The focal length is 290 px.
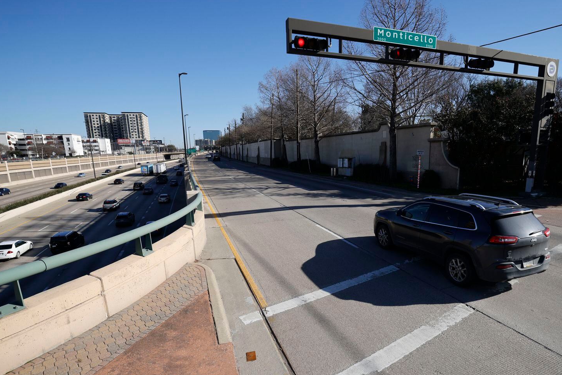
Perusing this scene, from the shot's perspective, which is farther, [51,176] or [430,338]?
[51,176]

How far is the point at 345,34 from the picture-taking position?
9752 mm

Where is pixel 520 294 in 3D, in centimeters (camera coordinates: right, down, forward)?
(443, 199, 556)

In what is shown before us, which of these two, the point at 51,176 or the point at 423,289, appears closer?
the point at 423,289

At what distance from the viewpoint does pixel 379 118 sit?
171 ft

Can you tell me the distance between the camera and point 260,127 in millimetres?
73441

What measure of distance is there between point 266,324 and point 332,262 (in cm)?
299

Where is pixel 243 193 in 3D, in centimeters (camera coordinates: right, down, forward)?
(-268, 45, 2045)

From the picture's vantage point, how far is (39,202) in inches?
1242

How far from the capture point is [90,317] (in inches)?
158

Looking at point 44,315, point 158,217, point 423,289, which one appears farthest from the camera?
point 158,217

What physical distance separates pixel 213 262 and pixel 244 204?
8.89 m

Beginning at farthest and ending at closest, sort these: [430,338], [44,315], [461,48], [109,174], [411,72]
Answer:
[109,174] → [411,72] → [461,48] → [430,338] → [44,315]

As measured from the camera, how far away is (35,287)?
41.5 feet

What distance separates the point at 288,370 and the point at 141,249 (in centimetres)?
320

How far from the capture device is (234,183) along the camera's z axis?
2767 cm

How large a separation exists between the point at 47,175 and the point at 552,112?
83141 mm

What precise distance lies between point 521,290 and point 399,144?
19722 millimetres

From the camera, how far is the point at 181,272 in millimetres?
6205

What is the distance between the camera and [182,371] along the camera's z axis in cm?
347

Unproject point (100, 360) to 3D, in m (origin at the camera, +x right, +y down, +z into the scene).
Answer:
(-2.26, 2.16, 3.51)

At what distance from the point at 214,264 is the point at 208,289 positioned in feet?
5.14

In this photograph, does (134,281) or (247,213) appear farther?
(247,213)
